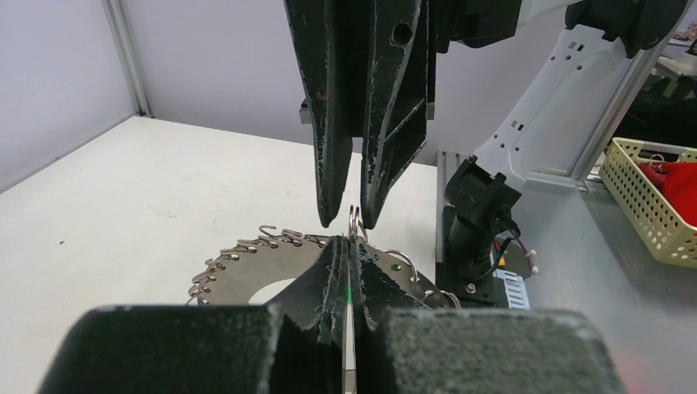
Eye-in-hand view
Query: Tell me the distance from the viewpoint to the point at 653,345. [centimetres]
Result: 44.4 centimetres, roughly.
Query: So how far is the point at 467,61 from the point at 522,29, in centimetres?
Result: It comes to 10.6 centimetres.
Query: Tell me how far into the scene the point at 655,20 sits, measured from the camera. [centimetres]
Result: The depth is 36.0 centimetres.
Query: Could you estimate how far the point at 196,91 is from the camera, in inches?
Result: The point at 196,91 sits about 32.4 inches away.
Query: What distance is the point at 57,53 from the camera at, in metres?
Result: Maybe 0.643 metres.
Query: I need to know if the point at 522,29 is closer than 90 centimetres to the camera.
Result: Yes.
